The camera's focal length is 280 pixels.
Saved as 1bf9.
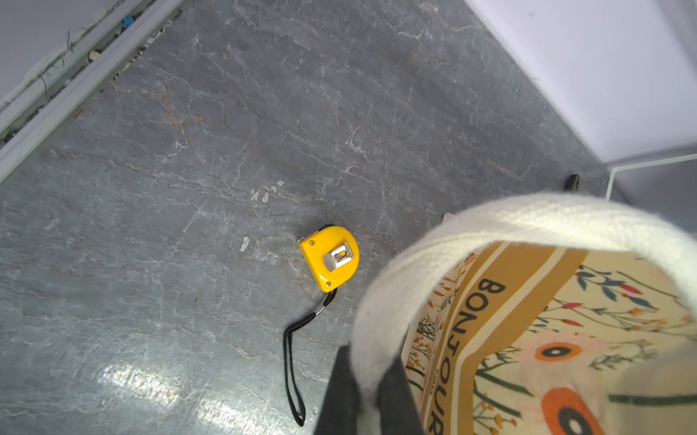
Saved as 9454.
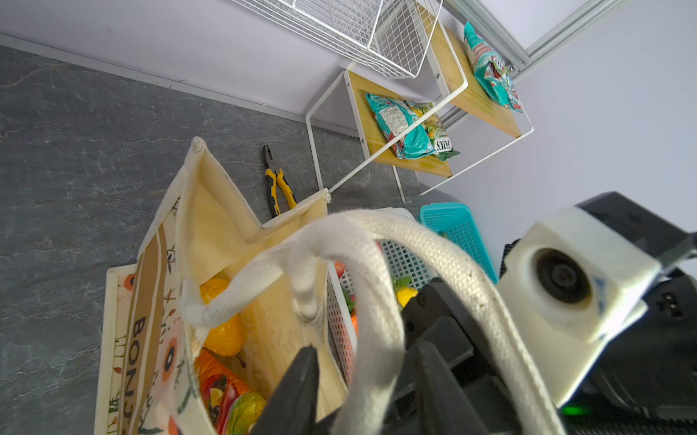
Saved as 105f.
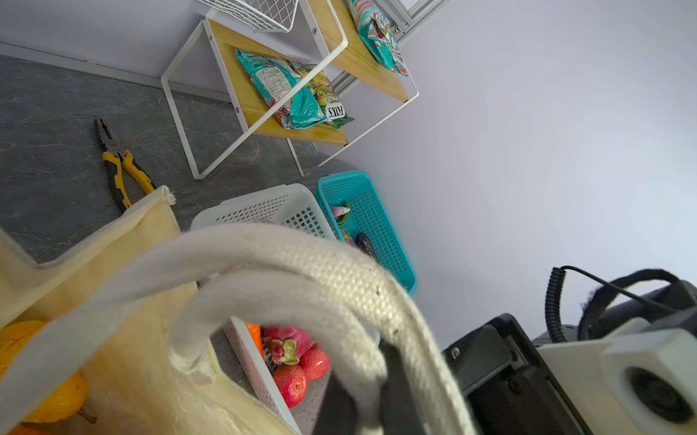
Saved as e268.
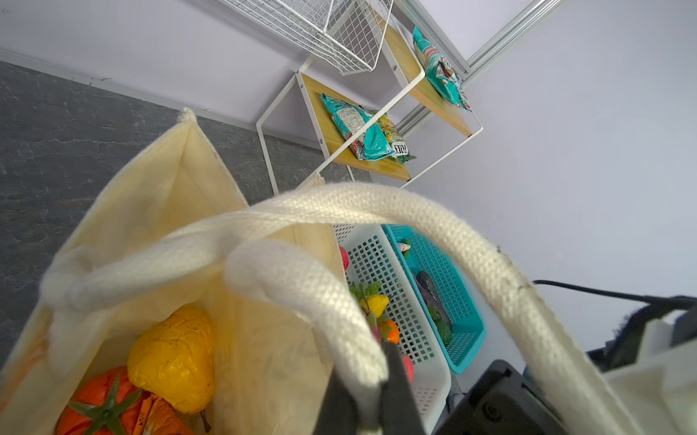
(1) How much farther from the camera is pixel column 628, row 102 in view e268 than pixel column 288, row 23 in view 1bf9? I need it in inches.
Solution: 9.7 inches.
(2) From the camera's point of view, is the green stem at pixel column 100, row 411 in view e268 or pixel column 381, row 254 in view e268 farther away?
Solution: Pixel column 381, row 254 in view e268.
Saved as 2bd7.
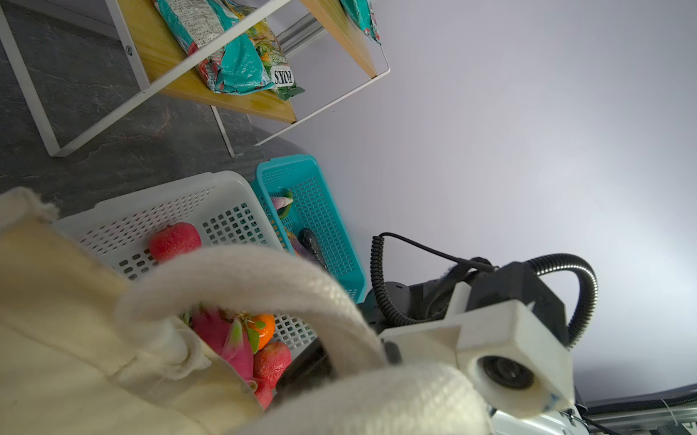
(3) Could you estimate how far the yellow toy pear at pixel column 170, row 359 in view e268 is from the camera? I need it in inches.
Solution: 9.7 inches.
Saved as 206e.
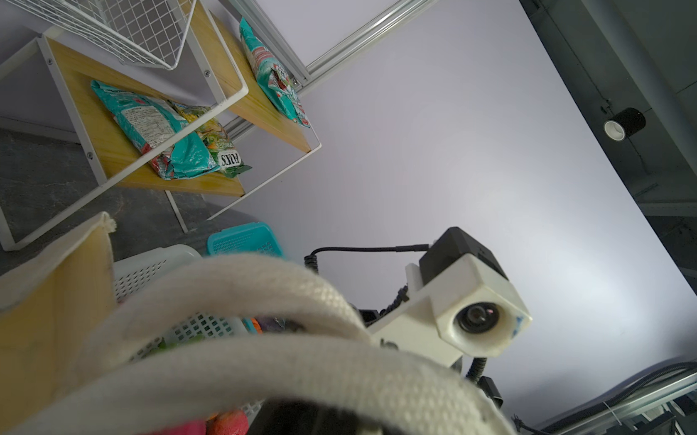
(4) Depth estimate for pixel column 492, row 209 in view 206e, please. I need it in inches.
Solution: 27.4 inches.
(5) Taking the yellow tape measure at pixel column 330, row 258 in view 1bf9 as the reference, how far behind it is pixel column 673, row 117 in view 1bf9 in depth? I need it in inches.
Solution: 6.0 inches.
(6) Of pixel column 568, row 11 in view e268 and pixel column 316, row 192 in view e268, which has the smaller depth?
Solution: Pixel column 316, row 192 in view e268.
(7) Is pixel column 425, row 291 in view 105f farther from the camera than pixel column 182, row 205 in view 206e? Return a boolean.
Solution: True
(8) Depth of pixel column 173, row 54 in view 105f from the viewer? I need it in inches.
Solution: 20.7 inches.
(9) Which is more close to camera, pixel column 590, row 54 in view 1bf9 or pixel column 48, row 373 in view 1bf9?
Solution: Pixel column 48, row 373 in view 1bf9.
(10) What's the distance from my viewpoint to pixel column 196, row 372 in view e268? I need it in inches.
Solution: 10.1 inches.
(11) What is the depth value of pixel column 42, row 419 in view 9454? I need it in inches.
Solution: 11.9 inches.
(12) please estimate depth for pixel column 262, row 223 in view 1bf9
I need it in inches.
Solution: 11.6 inches.
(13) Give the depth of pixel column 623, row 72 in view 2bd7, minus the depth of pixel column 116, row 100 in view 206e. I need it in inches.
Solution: 5.1 inches.
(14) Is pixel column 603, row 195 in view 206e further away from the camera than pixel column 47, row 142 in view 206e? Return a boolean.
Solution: True
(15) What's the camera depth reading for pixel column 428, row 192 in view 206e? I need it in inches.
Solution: 28.5 inches.
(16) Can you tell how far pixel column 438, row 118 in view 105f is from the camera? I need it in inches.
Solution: 28.6 inches.
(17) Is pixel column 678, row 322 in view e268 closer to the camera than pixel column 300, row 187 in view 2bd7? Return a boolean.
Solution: True
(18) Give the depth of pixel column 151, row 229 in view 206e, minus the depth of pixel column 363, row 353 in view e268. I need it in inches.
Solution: 19.7 inches.
